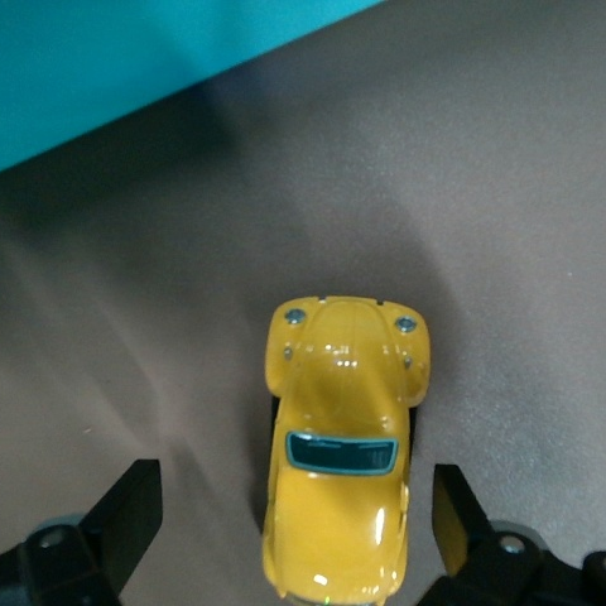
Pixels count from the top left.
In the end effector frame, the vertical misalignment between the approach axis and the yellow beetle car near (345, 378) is 0.046 meters up.
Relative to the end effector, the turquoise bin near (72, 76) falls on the left.
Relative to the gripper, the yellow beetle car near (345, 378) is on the right.
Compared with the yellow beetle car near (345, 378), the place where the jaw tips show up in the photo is lower.
